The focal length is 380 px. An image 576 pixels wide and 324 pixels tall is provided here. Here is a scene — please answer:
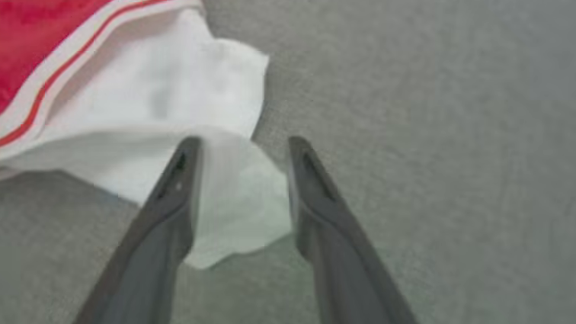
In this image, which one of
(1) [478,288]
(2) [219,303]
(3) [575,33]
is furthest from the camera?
(3) [575,33]

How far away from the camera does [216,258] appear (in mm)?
144

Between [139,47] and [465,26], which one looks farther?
[465,26]

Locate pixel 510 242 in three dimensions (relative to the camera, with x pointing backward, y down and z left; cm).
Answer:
(-17.1, 3.4, -9.3)

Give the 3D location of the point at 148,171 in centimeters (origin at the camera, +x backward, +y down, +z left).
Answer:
(-15.1, 0.4, 5.9)

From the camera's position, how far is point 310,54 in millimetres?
170

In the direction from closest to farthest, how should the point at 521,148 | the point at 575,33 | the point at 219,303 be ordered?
the point at 219,303
the point at 521,148
the point at 575,33

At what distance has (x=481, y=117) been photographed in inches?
7.27

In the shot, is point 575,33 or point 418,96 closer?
point 418,96

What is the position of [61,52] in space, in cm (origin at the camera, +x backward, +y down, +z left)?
(-14.5, -4.7, 9.7)

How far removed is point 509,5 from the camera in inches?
8.20

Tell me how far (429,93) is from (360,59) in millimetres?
36

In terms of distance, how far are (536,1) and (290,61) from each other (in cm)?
15.3

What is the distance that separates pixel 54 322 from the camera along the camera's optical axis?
0.424 feet

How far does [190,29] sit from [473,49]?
14.1cm

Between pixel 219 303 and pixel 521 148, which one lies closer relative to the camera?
pixel 219 303

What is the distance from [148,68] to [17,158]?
2.55 inches

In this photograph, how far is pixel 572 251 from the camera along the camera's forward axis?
7.00 inches

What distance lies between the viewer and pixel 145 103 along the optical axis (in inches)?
6.08

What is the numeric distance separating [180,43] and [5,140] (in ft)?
0.276

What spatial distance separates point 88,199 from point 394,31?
0.160 metres

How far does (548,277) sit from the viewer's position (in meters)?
0.172

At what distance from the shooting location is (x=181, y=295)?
14.0 cm
